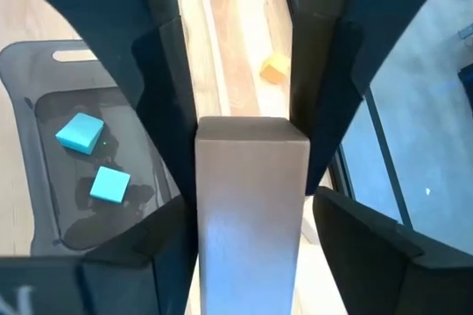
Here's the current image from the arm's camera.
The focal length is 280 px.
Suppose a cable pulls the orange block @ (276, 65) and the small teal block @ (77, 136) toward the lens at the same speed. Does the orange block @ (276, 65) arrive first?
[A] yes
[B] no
[B] no
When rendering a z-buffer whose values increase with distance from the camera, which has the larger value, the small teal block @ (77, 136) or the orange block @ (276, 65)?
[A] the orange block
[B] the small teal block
[A] the orange block
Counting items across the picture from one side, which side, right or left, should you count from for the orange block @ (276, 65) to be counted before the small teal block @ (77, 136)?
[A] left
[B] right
[B] right
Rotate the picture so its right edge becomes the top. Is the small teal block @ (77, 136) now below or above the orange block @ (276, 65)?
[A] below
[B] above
[A] below
